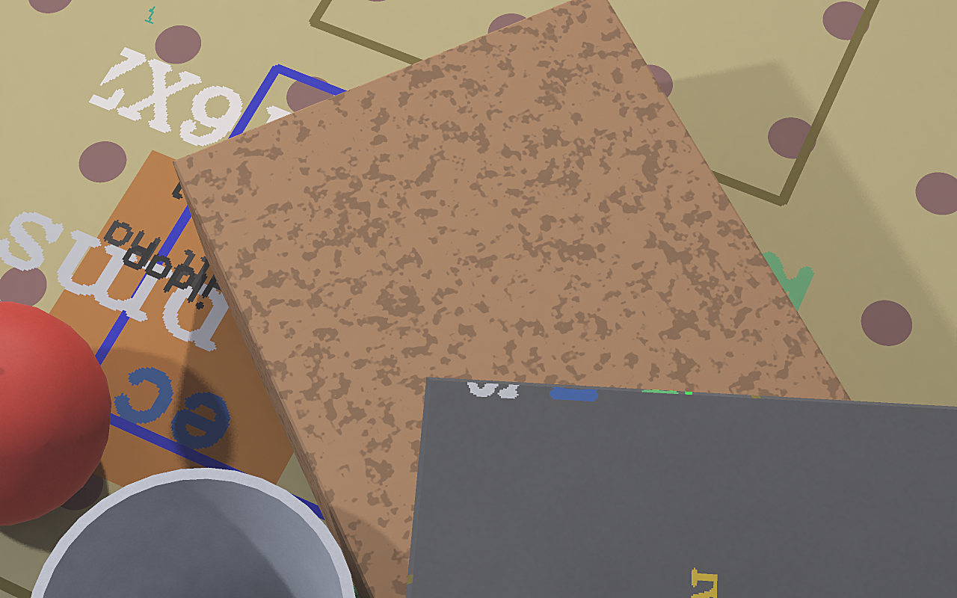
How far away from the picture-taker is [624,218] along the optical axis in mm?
519

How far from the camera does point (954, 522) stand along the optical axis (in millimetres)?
247

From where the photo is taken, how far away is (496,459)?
0.830ft

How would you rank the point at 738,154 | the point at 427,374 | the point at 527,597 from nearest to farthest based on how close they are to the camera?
the point at 527,597
the point at 427,374
the point at 738,154

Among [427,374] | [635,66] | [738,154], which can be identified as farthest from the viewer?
[738,154]

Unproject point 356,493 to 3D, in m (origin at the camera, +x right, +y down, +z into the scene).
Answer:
(-0.032, 0.051, 0.485)

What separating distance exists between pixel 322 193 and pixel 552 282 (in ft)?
0.234

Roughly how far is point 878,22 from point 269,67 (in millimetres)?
205

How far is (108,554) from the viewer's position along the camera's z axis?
47.7 cm

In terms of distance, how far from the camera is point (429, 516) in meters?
0.250

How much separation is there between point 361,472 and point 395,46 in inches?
7.33

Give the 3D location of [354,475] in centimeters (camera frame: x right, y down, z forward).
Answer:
(-3.3, 4.7, 48.7)

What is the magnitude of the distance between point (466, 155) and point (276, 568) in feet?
0.425

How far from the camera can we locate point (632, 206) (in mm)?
520

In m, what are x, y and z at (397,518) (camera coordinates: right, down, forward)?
(-0.021, 0.058, 0.481)

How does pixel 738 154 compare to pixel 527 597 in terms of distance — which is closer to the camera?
pixel 527 597

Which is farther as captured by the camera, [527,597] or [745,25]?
[745,25]

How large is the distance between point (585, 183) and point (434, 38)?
0.120m

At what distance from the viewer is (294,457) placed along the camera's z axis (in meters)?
0.555

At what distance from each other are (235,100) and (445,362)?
0.156m

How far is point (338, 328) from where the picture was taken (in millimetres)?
506

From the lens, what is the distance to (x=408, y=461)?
488 millimetres
